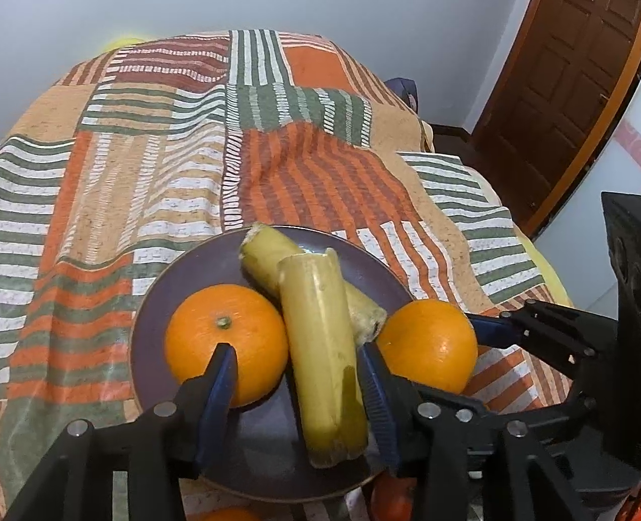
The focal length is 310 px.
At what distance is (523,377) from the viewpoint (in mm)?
210

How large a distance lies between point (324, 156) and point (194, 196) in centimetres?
16.9

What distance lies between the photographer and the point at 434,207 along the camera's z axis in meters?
0.314

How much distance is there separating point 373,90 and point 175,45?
0.364m

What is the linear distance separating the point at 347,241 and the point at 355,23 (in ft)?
4.509

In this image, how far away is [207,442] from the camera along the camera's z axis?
0.072m

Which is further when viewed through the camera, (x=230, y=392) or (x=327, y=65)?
(x=327, y=65)

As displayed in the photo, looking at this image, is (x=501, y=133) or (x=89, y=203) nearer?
(x=89, y=203)

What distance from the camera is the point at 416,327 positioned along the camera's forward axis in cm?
14.4

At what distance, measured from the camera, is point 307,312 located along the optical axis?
14.9 centimetres

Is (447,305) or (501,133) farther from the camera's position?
(501,133)

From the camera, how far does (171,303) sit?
0.603 feet

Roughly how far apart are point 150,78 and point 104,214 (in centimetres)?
24.1

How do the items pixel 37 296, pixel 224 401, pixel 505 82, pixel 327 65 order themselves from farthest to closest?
pixel 505 82, pixel 327 65, pixel 37 296, pixel 224 401

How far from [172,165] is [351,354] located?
247mm

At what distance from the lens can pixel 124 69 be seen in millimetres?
318

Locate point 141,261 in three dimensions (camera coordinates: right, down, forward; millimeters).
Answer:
(-129, 0, 196)

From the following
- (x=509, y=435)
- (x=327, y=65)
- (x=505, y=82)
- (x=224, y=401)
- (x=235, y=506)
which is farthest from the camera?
(x=505, y=82)

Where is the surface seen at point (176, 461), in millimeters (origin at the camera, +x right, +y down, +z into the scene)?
(-36, 51, 60)

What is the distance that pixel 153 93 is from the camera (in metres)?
0.328

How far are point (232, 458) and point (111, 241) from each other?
0.197 m

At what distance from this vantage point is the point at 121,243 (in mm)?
212

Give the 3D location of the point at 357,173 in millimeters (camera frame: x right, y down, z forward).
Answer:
(40, -93, 322)
